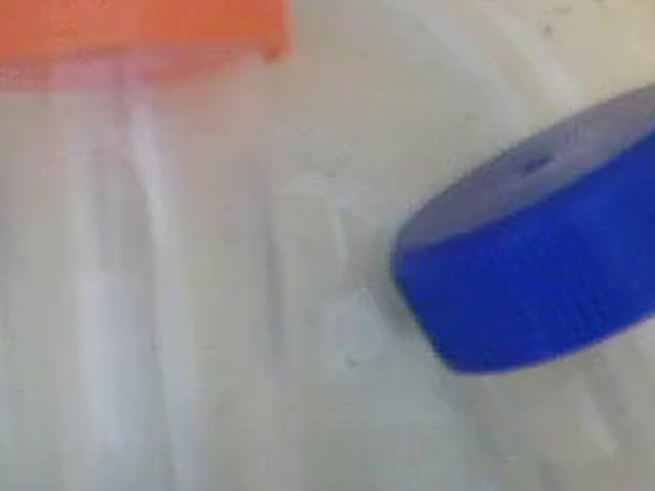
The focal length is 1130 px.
the orange-capped tube located at <137, 270> z distance from camera (cm): 11.5
the point at <337, 358> depth beyond the point at <591, 229> (cm): 2.8
the point at <536, 443> depth from viewpoint (cm): 12.7
the point at <58, 351> distance from viewpoint (cm): 11.6
estimated depth of the point at <577, 374> (cm): 12.5
